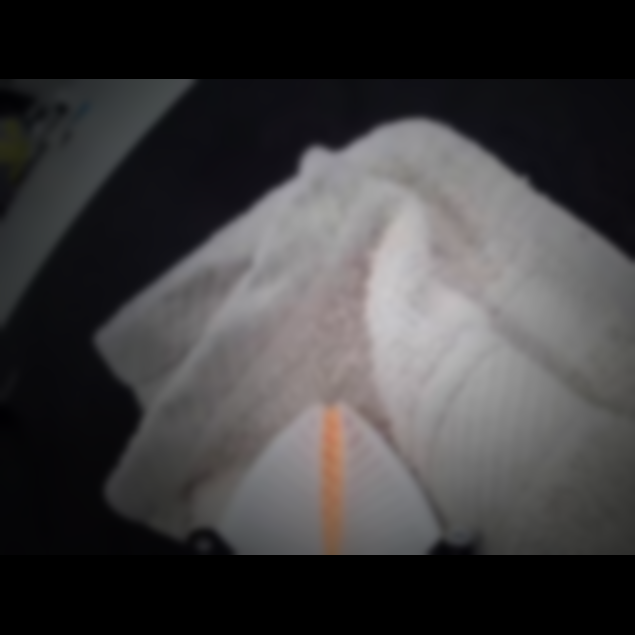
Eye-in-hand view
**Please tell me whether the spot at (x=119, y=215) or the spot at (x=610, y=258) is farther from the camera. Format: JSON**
{"estimate": "spot at (x=119, y=215)"}

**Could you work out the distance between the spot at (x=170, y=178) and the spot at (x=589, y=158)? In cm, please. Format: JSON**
{"estimate_cm": 24}

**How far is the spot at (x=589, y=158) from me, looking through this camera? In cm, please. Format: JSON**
{"estimate_cm": 14}

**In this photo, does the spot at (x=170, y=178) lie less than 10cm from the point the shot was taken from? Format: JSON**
{"estimate": false}

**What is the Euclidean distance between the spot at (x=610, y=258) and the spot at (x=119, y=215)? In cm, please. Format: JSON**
{"estimate_cm": 30}

